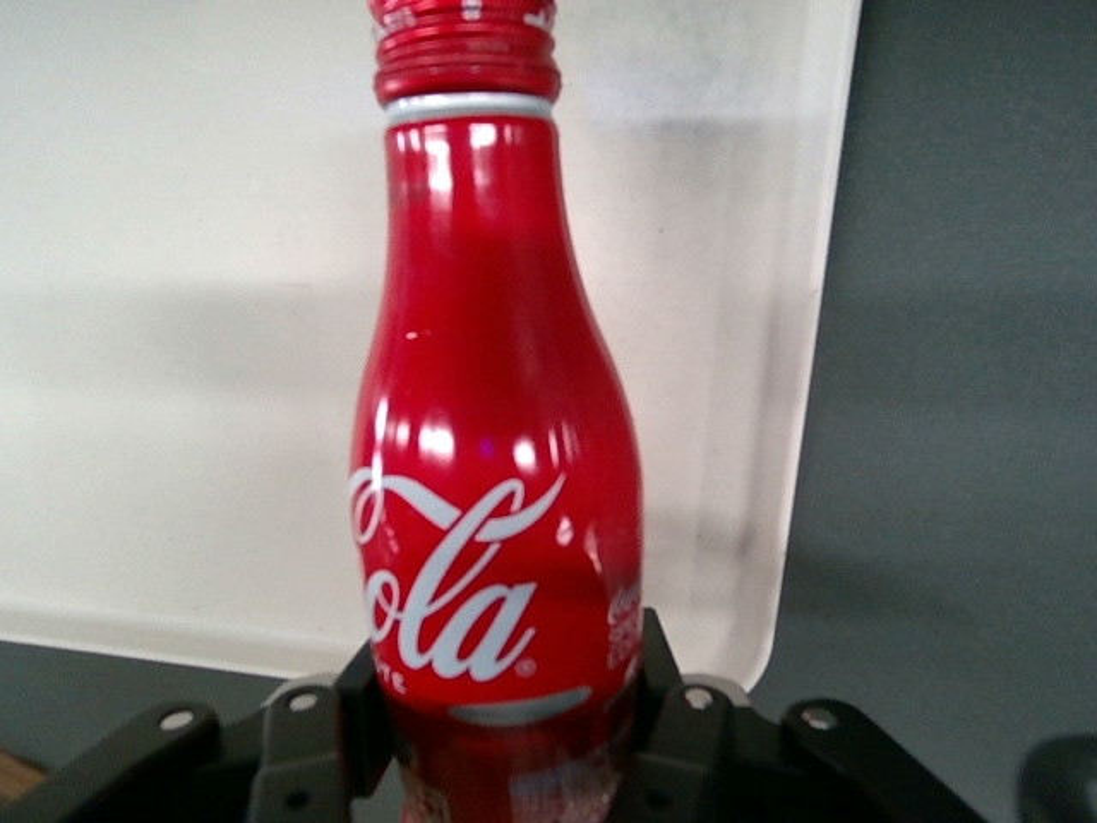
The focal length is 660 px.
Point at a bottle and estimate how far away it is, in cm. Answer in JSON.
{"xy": [497, 465], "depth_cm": 9.4}
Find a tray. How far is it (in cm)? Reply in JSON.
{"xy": [206, 343], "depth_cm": 20.5}
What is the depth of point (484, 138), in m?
0.092
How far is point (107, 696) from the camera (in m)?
0.248
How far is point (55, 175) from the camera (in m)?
0.197
